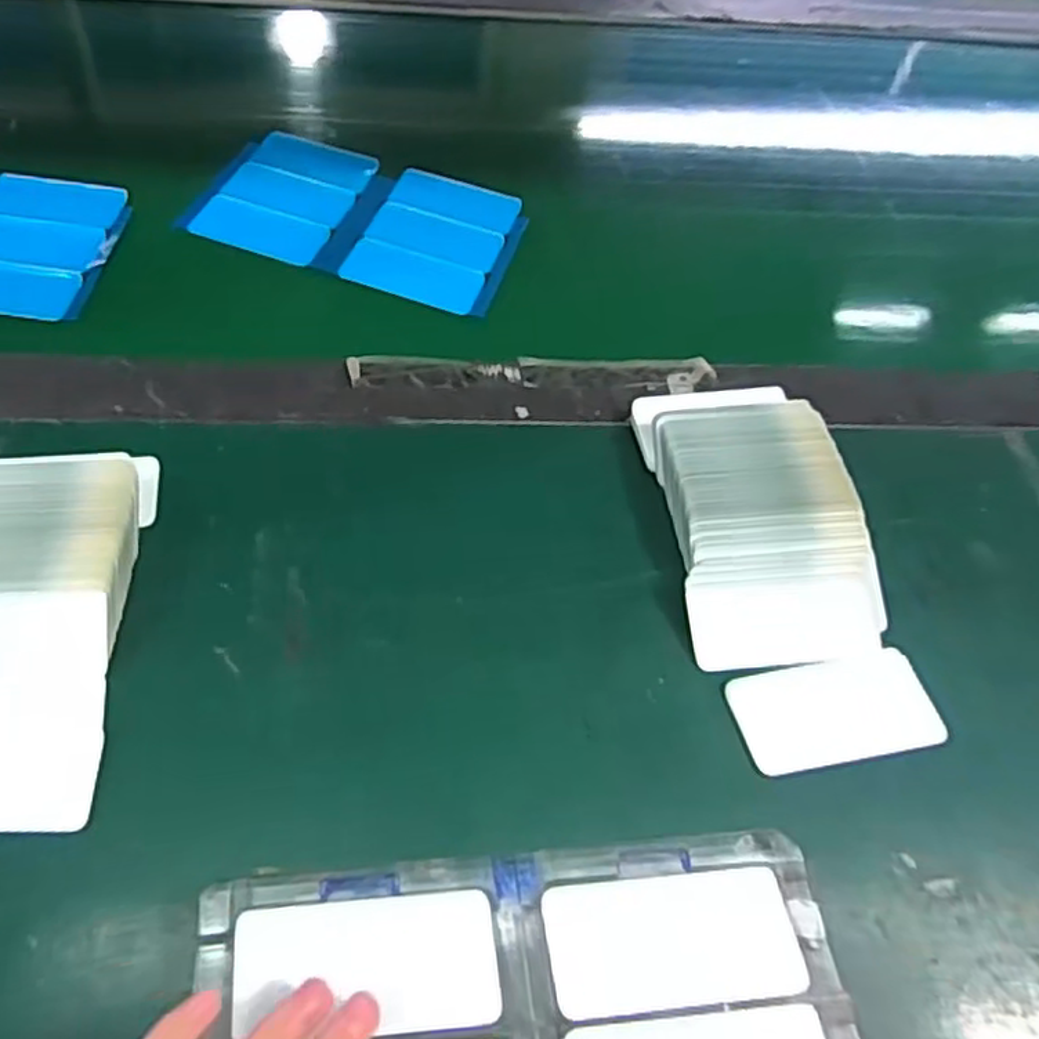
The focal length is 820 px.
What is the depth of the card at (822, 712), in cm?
33.6
